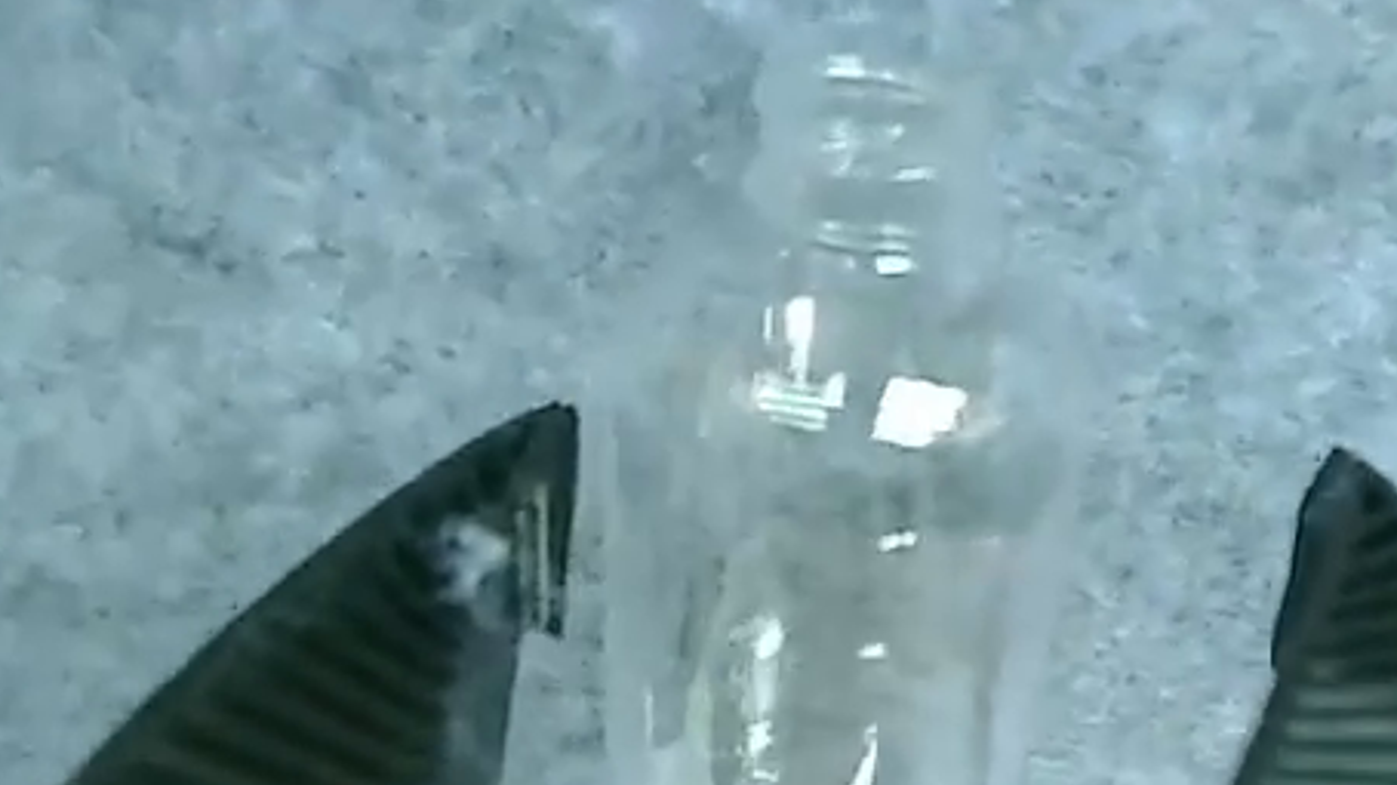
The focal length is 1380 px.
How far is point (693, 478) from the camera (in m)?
0.140
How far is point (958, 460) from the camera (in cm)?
13.9
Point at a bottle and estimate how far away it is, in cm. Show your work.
Position in the image: (841, 515)
Endpoints: (607, 482), (1075, 485)
Span in the image = sqrt((1075 - 607)^2 + (485 - 482)^2) = 468 px
Actual span ≈ 4.9 cm
Depth = focal length * actual span / span in the image = 1380 * 4.9 / 468 = 14.4 cm
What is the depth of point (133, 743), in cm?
8.4
